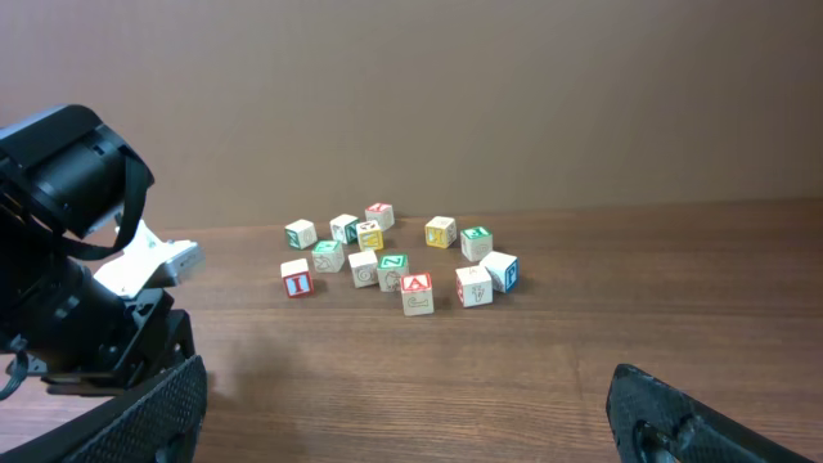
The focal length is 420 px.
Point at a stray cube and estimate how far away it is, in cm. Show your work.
Location: (476, 291)
Endpoints: (474, 266), (474, 305)
Span in pixels = 305 − 266 = 39 px
Actual span ≈ 3.9 cm
Depth = focal length × actual span / span in pixels = 420 × 3.9 / 39 = 42.0 cm
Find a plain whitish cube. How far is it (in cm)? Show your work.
Location: (361, 259)
Endpoints: (361, 252), (367, 284)
Span in pixels = √((367 − 361)² + (284 − 252)²) = 33 px
Actual span ≈ 3.9 cm
Depth = focal length × actual span / span in pixels = 420 × 3.9 / 33 = 49.6 cm
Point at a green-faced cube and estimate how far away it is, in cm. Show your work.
Location: (392, 265)
Endpoints: (392, 255), (392, 291)
Span in pixels = 291 − 255 = 36 px
Actual span ≈ 4.0 cm
Depth = focal length × actual span / span in pixels = 420 × 4.0 / 36 = 46.7 cm
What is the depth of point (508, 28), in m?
0.514
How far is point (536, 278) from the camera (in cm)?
45.6
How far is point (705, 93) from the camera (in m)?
0.516
